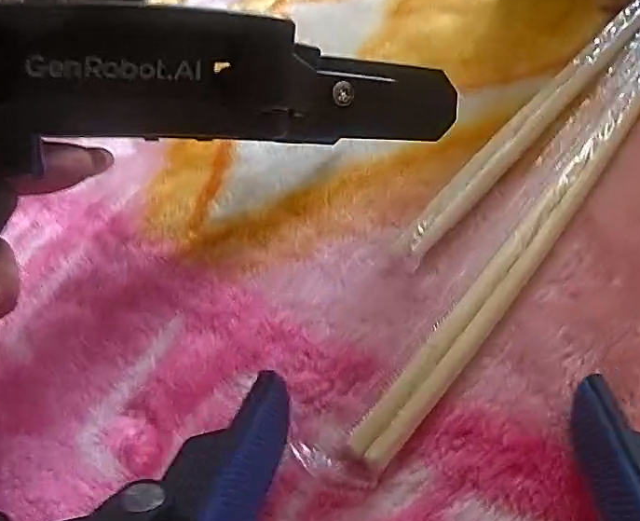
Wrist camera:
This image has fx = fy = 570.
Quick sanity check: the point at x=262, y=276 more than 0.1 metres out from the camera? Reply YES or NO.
YES
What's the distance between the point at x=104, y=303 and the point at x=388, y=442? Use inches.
4.3
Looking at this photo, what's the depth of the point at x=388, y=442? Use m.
0.121
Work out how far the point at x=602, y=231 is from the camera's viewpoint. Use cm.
14.3
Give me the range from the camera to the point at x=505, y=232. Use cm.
15.2
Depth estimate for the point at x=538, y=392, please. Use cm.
11.9
